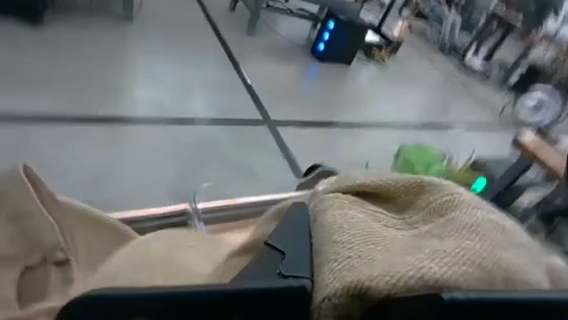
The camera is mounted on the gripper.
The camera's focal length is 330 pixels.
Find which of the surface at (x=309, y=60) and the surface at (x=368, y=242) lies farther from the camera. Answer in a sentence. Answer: The surface at (x=309, y=60) lies farther out.
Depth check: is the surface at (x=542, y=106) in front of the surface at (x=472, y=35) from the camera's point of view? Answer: Yes.
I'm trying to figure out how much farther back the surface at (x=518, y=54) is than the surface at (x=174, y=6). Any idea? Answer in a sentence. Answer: The surface at (x=518, y=54) is farther by 0.84 m.
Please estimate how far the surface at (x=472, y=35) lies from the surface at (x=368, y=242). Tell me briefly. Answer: roughly 5.22 m
